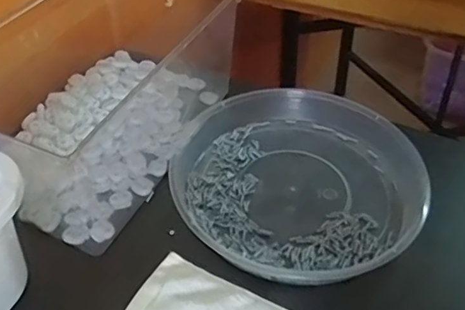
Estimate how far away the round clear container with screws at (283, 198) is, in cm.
49.6
